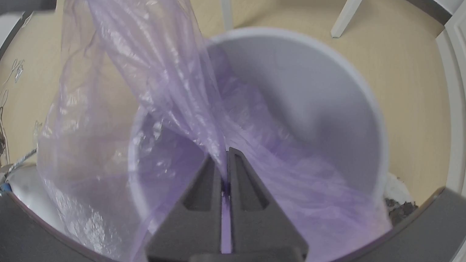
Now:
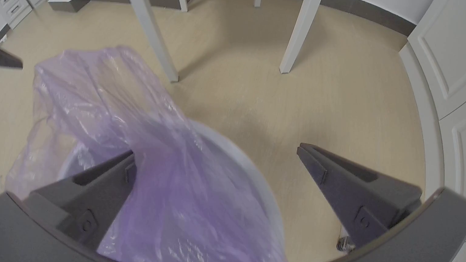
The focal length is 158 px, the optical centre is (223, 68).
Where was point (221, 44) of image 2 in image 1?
[274, 6]
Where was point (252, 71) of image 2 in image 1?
[305, 32]
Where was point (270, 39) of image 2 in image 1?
[321, 5]
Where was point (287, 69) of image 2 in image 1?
[338, 34]
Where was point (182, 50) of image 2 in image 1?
[235, 8]
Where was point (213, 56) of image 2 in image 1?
[267, 15]
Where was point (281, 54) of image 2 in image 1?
[332, 20]
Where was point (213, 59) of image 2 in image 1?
[267, 18]
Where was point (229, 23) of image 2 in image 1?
out of view
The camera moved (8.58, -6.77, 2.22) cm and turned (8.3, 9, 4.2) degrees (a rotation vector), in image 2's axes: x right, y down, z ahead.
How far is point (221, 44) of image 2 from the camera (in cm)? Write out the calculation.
In image 1: (274, 6)
Lens distortion: too large to triangulate
Depth by eye: about 54.3 cm
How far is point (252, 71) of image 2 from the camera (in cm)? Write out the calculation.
In image 1: (305, 32)
Lens distortion: too large to triangulate
Depth by eye: about 47.3 cm
